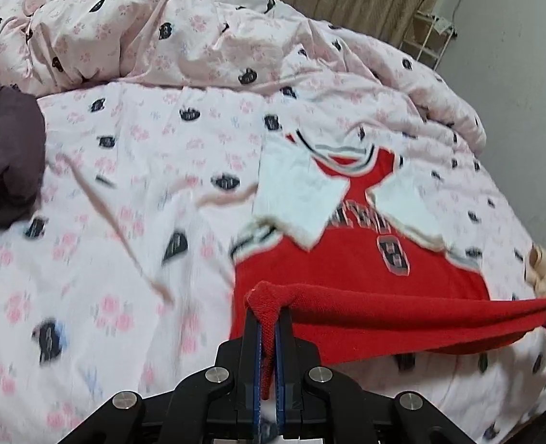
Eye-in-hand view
<question>depth of the point at [354, 8]</question>
<answer>around 160.6 centimeters</answer>
<question>Is the point at [63, 256] at less than 30 centimeters from the camera?</question>
<answer>yes</answer>
<question>How far is the point at [392, 48] from me, looking through this camera?</question>
<answer>around 55.7 centimeters</answer>
